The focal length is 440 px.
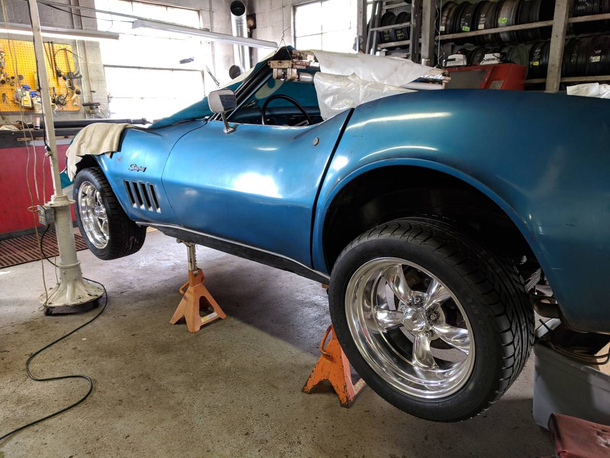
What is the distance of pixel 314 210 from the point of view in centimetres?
170

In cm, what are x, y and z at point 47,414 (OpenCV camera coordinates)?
(-116, 83, 196)

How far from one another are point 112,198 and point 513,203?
262cm

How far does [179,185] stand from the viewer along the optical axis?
2.31 m

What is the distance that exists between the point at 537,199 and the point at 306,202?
2.74ft

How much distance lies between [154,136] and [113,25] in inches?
318

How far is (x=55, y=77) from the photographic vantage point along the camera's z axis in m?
7.87

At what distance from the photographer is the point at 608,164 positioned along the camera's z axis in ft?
3.47

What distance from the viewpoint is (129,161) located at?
2.68 metres

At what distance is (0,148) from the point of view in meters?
4.89

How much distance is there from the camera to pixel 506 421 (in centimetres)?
187

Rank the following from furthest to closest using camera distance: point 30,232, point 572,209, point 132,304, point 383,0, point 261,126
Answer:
1. point 383,0
2. point 30,232
3. point 132,304
4. point 261,126
5. point 572,209

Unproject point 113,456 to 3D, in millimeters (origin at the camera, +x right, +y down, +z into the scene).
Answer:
(-745, 883, 1702)

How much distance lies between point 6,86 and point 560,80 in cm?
801

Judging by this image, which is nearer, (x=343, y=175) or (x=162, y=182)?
(x=343, y=175)

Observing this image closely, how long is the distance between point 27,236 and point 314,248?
15.5 feet

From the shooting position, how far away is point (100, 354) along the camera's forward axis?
2451 mm

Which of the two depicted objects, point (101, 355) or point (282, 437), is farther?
point (101, 355)

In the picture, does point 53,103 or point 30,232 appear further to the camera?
point 53,103

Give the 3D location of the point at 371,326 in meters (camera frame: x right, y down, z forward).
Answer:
(0.26, 0.38, 1.71)

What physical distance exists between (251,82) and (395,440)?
5.80 ft

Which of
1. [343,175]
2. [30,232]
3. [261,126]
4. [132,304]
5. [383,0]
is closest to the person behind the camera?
[343,175]

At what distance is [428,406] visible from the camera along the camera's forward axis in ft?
4.77
